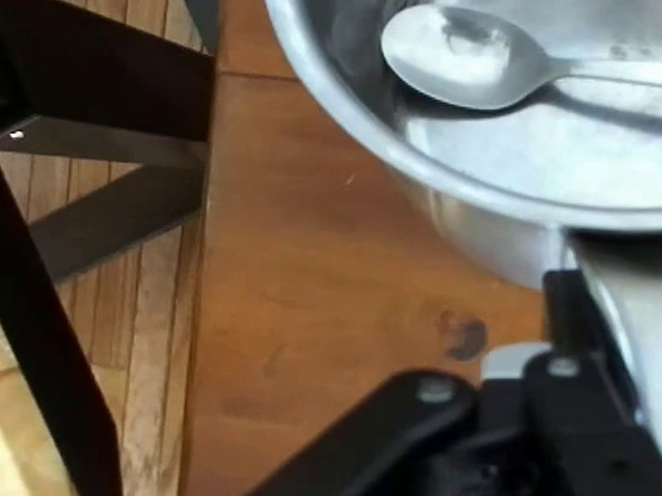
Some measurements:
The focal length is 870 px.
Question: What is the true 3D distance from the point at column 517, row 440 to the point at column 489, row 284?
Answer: 9.2 in

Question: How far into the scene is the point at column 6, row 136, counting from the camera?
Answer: 21.5 in

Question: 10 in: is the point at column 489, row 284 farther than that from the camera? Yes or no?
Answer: yes

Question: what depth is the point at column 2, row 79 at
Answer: 21.0 in

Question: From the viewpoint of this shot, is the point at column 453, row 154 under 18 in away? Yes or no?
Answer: yes

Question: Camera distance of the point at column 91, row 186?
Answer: 44.7 in

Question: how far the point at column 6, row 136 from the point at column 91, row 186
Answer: 23.6 in

